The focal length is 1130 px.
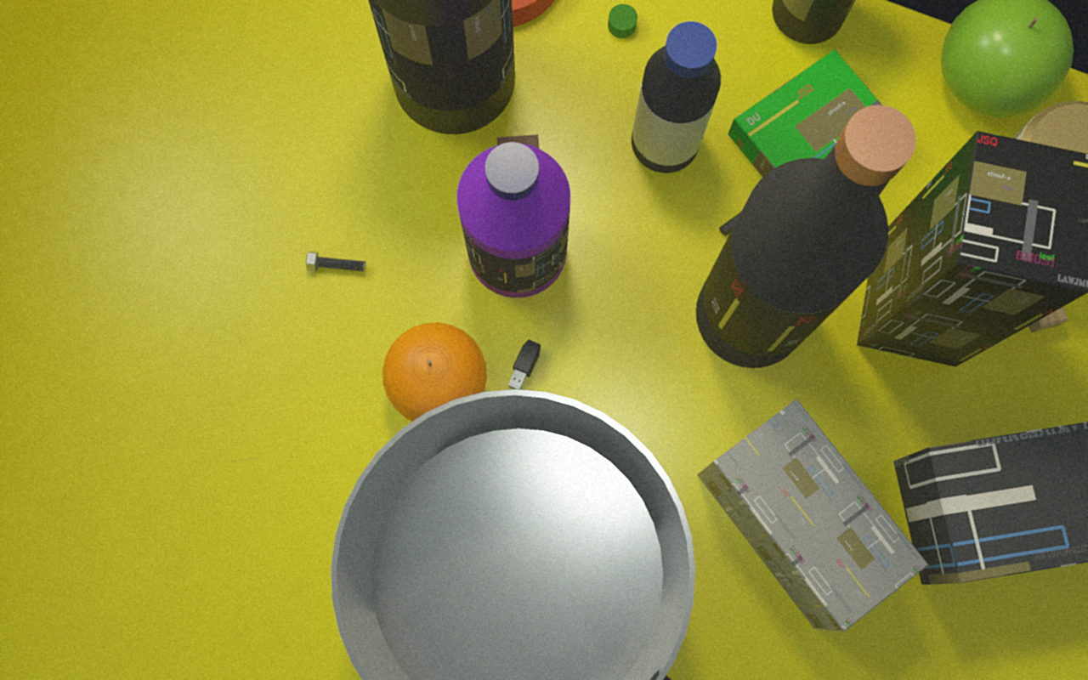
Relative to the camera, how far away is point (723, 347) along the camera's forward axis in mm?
736

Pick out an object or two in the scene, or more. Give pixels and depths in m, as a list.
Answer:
- bottle [803,243]: 0.553 m

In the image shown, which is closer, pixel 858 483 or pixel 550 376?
pixel 858 483

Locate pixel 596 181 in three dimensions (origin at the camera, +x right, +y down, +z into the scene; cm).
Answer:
(3.7, -11.1, 79.0)

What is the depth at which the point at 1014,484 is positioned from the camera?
2.207ft

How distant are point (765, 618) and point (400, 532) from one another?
24.2 cm

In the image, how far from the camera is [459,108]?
75.7 cm

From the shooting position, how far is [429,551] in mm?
729

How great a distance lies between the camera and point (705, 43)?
0.659 m

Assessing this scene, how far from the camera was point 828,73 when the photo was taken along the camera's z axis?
0.779 meters

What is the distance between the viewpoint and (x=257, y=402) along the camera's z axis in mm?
755

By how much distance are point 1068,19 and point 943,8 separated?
13.0 centimetres

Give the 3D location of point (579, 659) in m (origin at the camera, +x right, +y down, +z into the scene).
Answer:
(0.022, 0.203, 0.714)

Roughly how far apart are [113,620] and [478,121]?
41.0 cm

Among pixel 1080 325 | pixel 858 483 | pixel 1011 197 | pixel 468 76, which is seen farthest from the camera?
pixel 1080 325

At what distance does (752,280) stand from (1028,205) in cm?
14.6

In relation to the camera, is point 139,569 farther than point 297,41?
No

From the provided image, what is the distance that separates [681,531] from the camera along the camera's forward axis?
0.633 m
